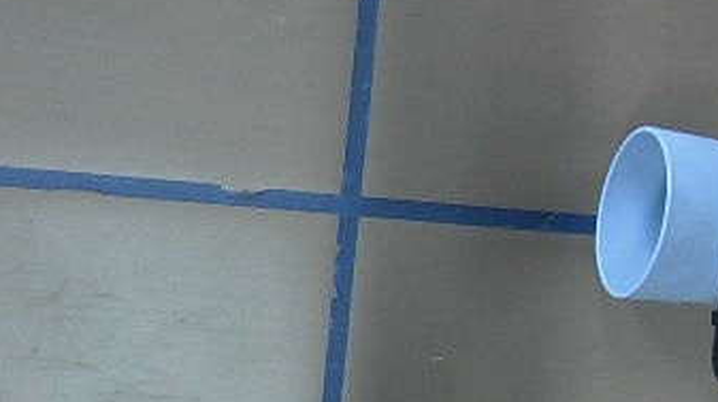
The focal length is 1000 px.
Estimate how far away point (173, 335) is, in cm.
50.1
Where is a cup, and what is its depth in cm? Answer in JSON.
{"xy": [665, 258], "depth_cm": 42.5}
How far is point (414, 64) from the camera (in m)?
0.481
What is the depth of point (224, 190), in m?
0.489
